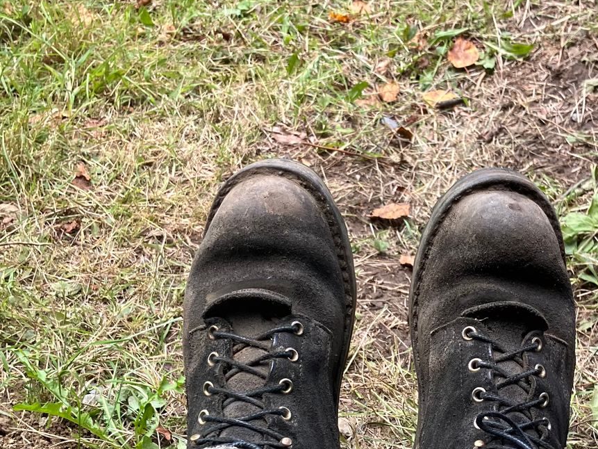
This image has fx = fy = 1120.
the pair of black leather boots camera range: 0.72 metres
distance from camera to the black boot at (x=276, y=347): 0.71 metres
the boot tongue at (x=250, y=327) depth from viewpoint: 0.73 metres
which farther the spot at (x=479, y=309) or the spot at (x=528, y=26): the spot at (x=528, y=26)
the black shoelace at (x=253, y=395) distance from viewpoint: 0.69 metres
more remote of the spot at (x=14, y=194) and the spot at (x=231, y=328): the spot at (x=14, y=194)
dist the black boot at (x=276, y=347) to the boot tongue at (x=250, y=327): 0.03 metres
